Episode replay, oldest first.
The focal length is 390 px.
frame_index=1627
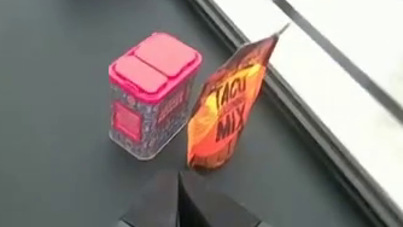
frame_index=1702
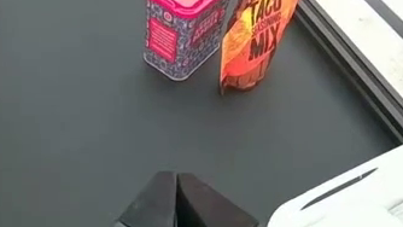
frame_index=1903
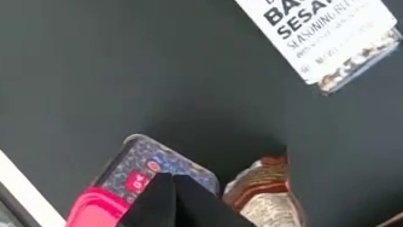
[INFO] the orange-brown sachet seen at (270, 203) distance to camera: 7.1 inches.
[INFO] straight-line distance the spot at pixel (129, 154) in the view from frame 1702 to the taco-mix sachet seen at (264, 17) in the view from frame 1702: 5.8 inches.
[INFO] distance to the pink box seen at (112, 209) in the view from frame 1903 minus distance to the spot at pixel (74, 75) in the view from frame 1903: -2.8 inches.
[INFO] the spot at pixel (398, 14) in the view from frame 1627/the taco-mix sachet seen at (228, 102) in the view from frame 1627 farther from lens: The spot at pixel (398, 14) in the view from frame 1627.
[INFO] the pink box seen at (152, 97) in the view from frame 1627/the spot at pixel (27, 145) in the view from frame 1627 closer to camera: The pink box seen at (152, 97) in the view from frame 1627.
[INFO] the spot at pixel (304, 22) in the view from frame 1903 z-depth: 6.8 inches.
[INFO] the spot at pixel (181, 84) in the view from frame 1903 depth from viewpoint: 9.1 inches.
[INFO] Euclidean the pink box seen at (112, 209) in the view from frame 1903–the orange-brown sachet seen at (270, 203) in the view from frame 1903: 2.8 inches.
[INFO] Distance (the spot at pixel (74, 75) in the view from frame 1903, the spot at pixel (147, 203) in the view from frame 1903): 6.9 inches.
